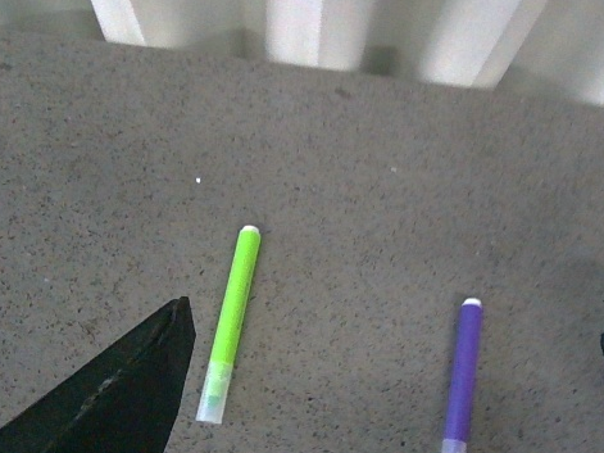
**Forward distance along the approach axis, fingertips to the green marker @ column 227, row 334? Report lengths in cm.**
17.3cm.

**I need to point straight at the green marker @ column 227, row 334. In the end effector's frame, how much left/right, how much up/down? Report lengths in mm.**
Left: 88mm, down: 167mm.

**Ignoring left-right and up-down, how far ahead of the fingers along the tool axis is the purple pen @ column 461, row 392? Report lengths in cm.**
15.9cm.

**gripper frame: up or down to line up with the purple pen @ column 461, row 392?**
Down.

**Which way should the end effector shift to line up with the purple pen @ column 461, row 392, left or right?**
Right.

